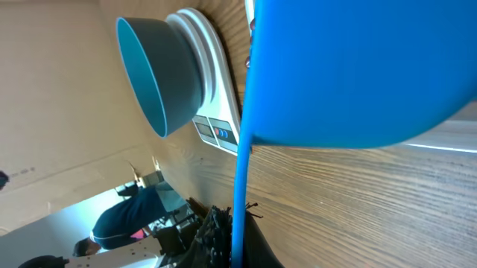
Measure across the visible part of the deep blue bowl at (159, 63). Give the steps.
Actual size ~ 13.9 cm
Opposite edges: (143, 19), (183, 125)
Size in the image = sqrt((183 - 143)**2 + (125 - 19)**2) = 113 px
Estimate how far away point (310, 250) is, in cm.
32.1
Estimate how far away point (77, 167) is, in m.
1.013
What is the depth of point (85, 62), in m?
0.972
